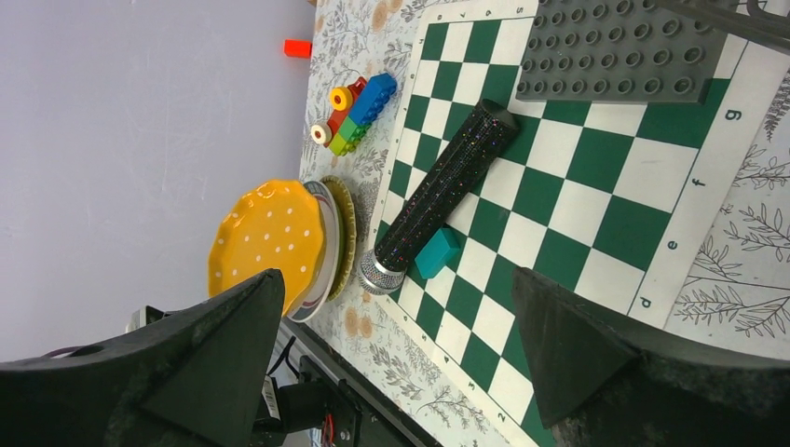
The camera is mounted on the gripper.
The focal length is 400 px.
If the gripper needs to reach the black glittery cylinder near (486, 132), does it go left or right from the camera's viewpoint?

right

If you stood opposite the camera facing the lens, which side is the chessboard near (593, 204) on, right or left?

left

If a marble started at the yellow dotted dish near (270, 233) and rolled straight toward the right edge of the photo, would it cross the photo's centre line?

yes

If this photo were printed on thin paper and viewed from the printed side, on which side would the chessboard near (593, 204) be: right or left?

right

